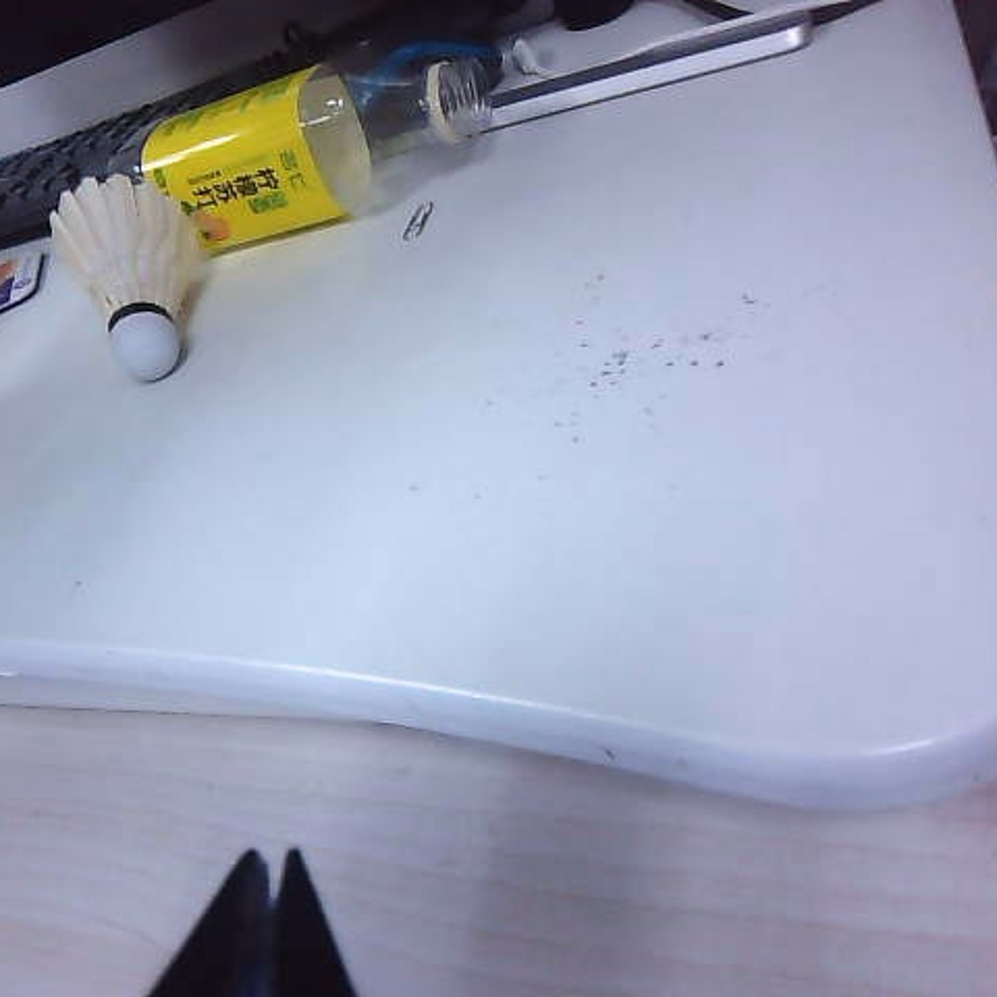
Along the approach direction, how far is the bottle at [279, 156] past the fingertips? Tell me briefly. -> That'd be 13.9 inches.
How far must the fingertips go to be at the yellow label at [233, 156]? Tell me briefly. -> Around 14.5 inches, I'd say.
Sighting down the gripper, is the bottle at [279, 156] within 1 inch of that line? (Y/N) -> N
